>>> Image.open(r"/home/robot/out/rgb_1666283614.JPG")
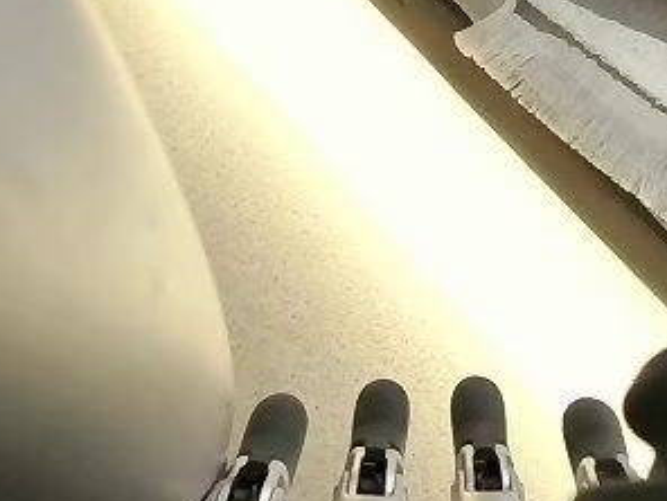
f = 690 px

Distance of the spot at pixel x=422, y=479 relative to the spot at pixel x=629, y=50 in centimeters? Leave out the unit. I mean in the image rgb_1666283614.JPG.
40.8

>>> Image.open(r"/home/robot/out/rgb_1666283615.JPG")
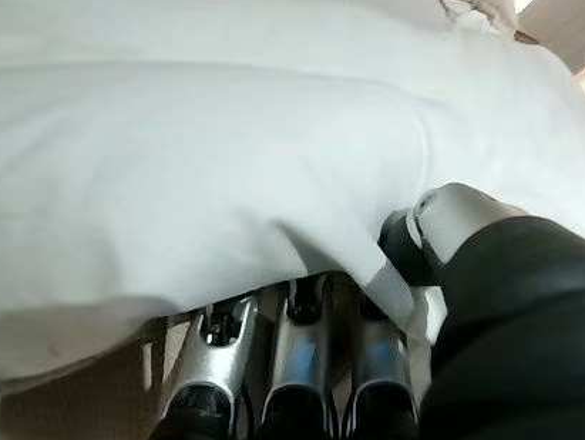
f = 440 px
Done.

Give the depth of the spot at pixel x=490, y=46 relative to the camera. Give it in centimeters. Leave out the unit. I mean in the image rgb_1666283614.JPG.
58.9

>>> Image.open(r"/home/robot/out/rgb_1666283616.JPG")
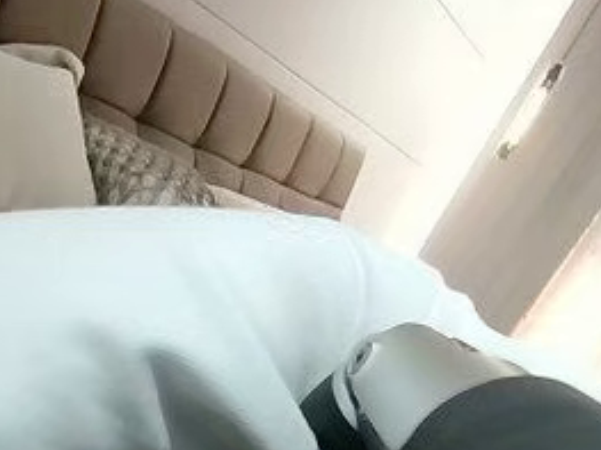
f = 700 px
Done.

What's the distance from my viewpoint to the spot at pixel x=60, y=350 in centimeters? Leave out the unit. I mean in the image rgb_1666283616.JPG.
9.5

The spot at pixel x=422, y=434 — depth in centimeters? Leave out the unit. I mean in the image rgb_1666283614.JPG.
64.1

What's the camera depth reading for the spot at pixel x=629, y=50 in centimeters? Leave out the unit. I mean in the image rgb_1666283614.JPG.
51.4

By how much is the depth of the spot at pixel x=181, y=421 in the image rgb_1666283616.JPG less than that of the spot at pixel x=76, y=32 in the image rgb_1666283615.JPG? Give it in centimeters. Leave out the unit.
25.2

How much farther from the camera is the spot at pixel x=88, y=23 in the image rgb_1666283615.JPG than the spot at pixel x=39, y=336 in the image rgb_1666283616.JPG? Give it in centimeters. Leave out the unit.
27.0

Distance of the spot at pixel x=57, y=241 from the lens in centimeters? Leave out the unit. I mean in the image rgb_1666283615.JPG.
24.2

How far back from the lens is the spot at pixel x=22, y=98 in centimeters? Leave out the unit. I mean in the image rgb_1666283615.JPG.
27.5

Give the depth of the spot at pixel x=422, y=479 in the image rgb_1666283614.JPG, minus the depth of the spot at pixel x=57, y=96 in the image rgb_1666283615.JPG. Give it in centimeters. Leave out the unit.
34.1

